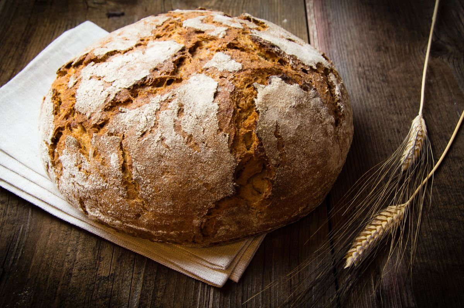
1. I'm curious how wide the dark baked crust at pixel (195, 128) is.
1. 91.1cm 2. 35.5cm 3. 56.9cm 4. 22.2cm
4
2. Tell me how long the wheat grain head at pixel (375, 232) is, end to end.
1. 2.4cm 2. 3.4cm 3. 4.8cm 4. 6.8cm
4
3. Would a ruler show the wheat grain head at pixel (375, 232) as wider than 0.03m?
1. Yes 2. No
2
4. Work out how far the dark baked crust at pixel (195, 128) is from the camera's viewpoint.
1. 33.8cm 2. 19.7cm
1
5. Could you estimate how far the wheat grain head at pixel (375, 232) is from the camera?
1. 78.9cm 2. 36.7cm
2
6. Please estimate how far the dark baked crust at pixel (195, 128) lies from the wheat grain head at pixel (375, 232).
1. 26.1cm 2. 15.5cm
2
